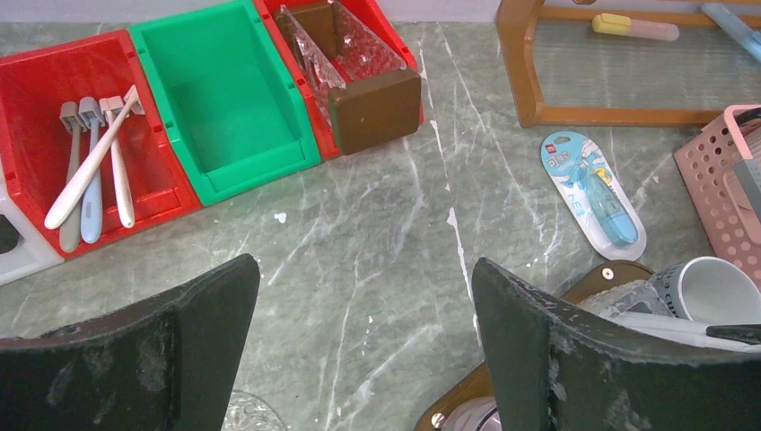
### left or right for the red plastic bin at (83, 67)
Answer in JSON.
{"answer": "left"}

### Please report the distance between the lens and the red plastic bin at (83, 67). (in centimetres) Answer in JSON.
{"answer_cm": 36.6}

